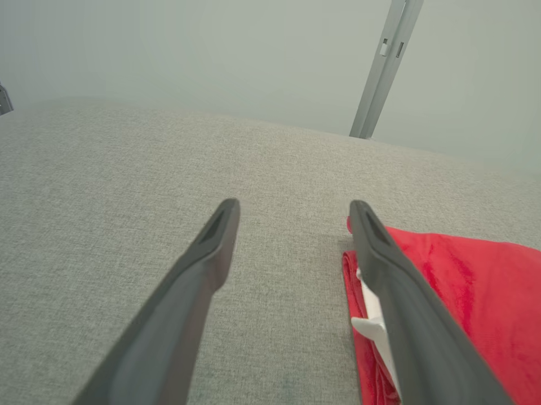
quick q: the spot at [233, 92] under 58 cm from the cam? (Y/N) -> N
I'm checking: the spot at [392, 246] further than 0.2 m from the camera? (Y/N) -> N
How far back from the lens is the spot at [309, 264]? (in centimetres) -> 22.3 cm
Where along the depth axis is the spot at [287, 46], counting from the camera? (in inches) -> 25.7 in
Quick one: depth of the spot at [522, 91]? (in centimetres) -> 68.7 cm
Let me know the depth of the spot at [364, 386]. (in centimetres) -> 16.2 cm
